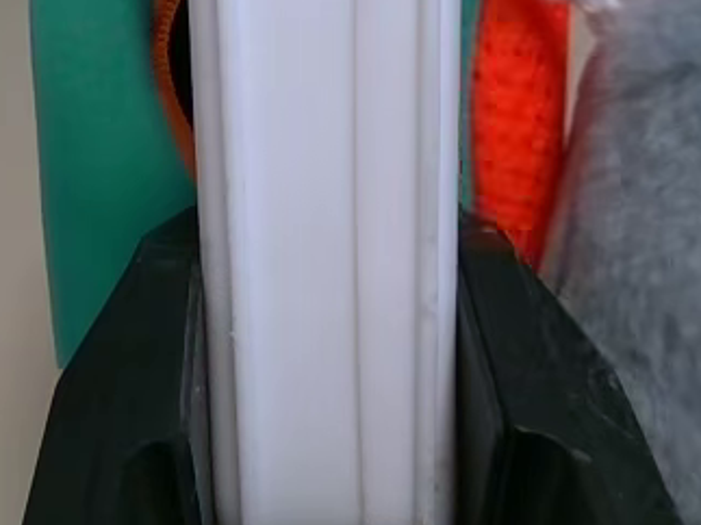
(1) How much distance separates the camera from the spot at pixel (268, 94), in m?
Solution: 0.086 m
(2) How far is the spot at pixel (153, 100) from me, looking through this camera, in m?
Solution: 0.135 m
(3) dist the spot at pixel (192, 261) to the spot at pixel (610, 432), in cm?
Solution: 4.9 cm
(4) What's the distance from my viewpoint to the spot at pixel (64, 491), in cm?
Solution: 7.3 cm
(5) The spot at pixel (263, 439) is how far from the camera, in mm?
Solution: 97 mm
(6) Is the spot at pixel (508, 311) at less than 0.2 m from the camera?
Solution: Yep
